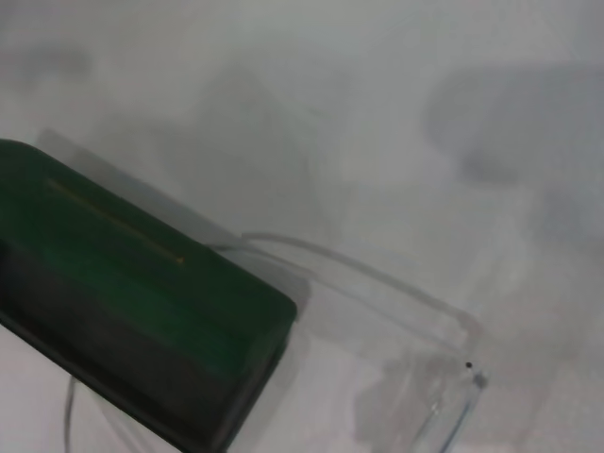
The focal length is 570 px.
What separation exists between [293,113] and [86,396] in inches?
6.64

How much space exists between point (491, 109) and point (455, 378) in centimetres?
12.5

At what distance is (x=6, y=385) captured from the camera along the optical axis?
0.274 m

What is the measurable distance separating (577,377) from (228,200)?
6.85 inches

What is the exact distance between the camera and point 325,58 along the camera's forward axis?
0.286 m

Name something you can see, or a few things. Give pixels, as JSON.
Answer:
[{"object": "lid", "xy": [142, 284]}]

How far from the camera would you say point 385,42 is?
11.15 inches

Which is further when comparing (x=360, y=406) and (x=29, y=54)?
(x=29, y=54)

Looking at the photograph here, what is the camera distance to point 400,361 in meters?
0.254

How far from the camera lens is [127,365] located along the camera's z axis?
27.2cm

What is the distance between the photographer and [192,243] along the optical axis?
27.2cm

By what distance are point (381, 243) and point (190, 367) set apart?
106mm

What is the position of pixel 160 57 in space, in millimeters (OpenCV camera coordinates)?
(-77, -89, 299)

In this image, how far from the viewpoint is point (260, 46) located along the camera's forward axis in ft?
0.958

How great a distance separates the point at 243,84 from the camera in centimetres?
29.0

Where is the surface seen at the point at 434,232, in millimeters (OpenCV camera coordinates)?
(58, 2, 263)
